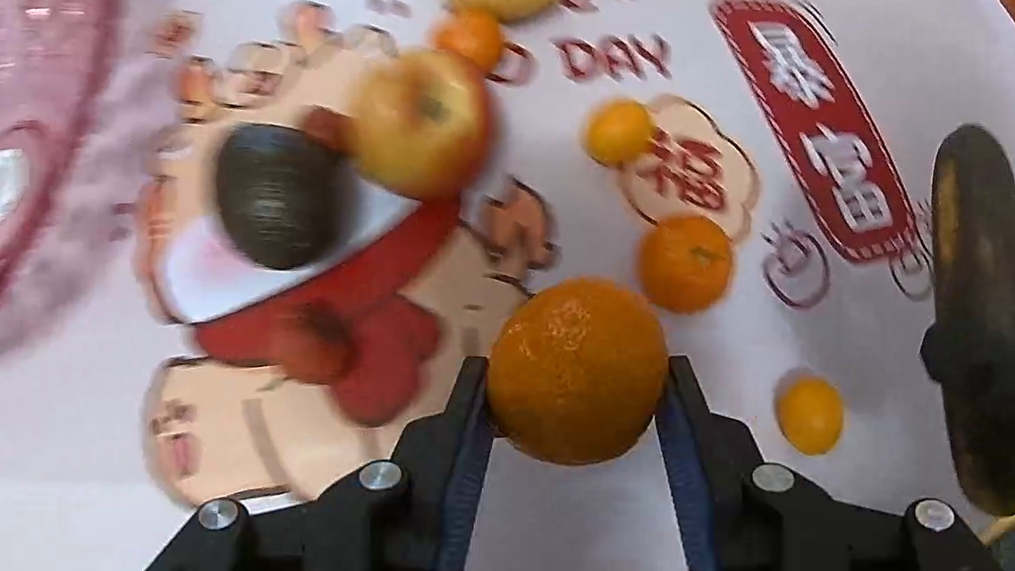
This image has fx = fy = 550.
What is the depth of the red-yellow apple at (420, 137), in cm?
22.6
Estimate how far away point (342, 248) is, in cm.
23.1
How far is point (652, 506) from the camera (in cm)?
21.1
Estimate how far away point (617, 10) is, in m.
0.325
